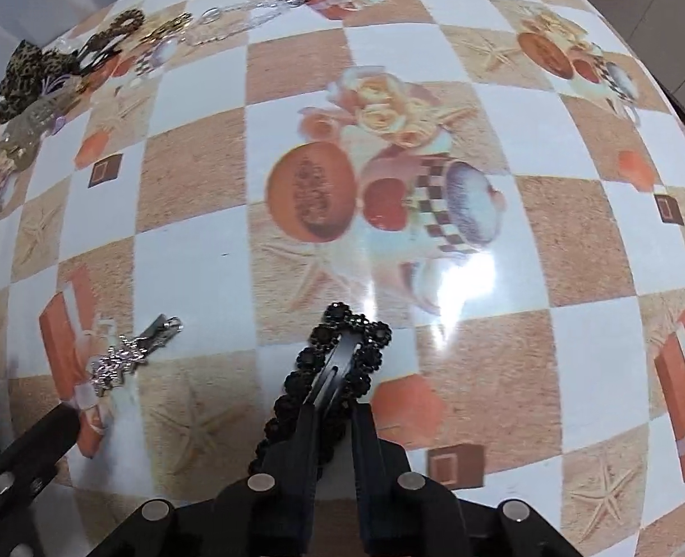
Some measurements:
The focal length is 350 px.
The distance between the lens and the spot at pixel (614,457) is 11 centimetres.
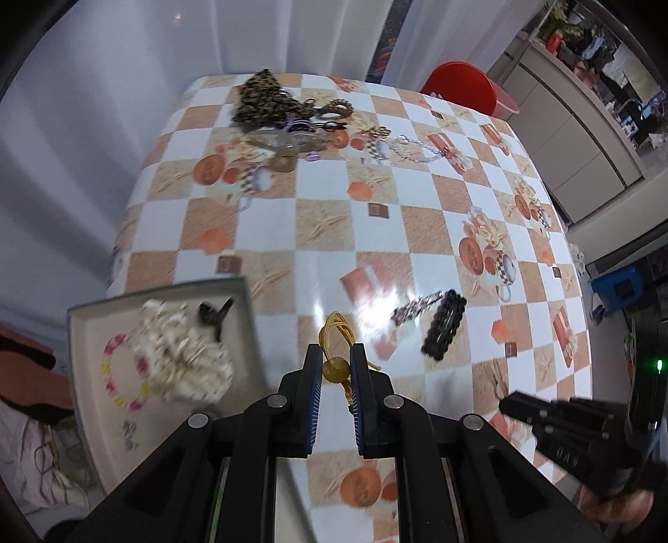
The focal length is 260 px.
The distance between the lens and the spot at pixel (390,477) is 21 centimetres.
